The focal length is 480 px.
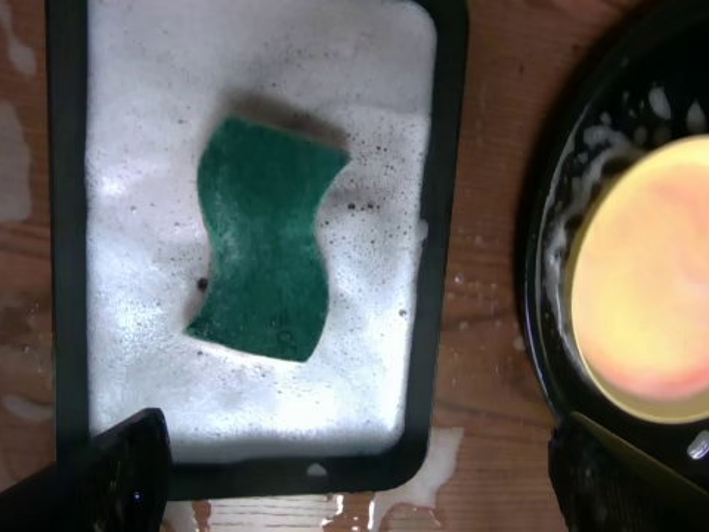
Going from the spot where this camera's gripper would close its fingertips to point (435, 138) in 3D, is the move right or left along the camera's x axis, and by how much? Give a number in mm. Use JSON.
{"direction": "right", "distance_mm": 44}

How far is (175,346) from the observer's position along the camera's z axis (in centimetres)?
25.7

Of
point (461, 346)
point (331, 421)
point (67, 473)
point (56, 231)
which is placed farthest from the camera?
point (461, 346)

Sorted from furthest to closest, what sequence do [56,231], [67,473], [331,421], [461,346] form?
[461,346], [331,421], [56,231], [67,473]

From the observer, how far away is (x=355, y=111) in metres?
0.26

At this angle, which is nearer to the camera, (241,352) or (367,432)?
(241,352)

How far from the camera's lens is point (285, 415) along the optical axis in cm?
27.1

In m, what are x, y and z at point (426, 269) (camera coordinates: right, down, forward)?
(0.041, 0.002, 0.275)

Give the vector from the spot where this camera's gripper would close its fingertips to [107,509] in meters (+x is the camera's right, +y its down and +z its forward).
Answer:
(-0.040, 0.005, -0.018)

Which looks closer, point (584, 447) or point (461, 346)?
point (584, 447)

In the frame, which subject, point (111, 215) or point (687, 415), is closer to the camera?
point (111, 215)

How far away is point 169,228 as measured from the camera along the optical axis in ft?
0.82

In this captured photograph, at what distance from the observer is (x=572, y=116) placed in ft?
0.93

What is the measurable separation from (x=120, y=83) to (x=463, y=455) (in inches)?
11.63

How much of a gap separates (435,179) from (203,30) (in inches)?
5.57

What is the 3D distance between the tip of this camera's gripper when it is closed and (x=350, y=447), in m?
0.20

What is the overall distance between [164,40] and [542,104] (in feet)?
0.70

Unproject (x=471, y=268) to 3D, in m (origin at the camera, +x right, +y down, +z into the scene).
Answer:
(0.072, 0.001, 0.296)

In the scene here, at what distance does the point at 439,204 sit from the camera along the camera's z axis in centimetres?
27.1

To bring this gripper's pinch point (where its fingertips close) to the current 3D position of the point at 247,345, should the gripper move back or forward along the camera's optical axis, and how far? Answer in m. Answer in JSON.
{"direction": "forward", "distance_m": 0.160}

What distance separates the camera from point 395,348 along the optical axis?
0.914 feet

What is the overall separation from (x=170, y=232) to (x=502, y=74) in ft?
0.68

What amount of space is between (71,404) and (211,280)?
0.10m

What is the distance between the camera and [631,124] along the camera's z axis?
29.2cm

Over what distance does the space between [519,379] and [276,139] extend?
8.48 inches

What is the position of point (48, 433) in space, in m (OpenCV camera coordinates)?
(-0.168, 0.092, 0.262)

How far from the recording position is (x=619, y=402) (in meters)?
0.31
